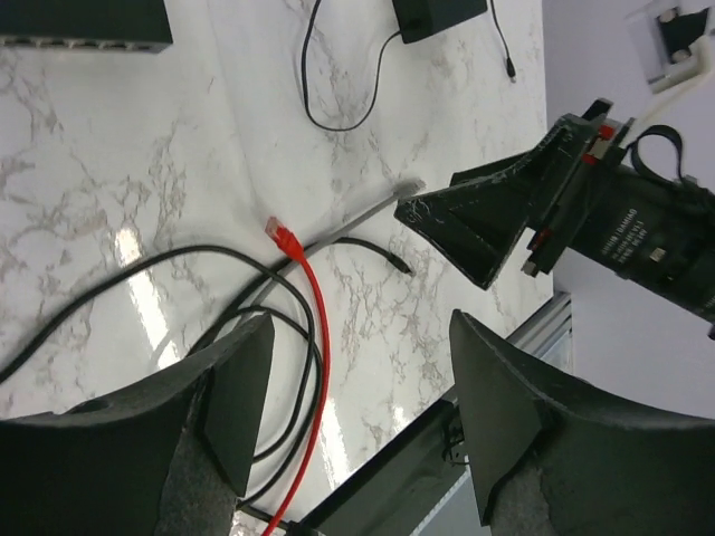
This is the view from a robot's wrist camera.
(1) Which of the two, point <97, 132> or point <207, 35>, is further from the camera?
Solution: point <207, 35>
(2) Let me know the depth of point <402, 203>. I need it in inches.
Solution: 11.1 inches
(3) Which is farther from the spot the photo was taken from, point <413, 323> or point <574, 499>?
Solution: point <413, 323>
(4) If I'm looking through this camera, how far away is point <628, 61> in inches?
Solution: 24.3 inches
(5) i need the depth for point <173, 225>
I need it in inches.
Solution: 11.4 inches
